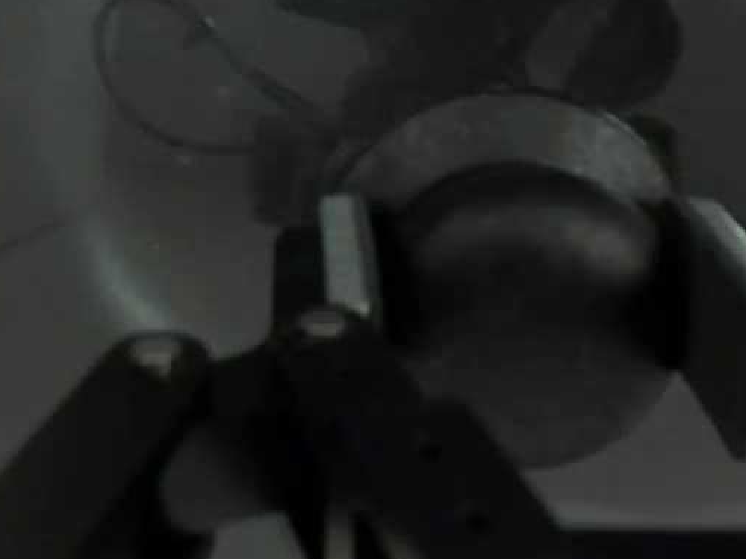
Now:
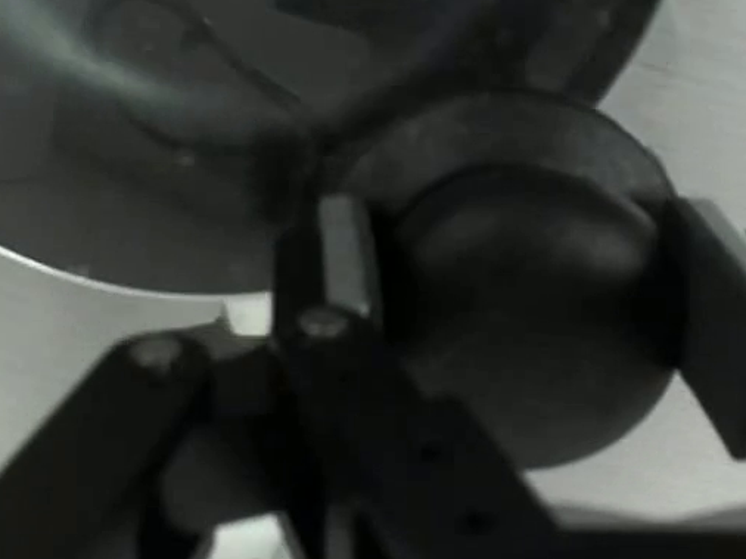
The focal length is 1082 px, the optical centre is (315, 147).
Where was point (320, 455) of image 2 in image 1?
on the gripper
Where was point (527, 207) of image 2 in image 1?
moved
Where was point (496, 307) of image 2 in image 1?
moved
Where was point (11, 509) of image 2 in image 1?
on the gripper
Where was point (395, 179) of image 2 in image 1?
moved
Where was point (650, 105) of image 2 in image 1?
out of view
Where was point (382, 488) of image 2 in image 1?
on the gripper
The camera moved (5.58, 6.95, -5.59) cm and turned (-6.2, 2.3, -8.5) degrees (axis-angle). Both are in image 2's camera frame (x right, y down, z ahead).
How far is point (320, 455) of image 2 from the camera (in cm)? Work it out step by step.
Match in image 1: it moves with the camera, so can't triangulate
Depth by eye ≈ 10.7 cm
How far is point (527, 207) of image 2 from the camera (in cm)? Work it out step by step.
Match in image 1: it moved, so can't triangulate
Depth by eye ≈ 15.1 cm
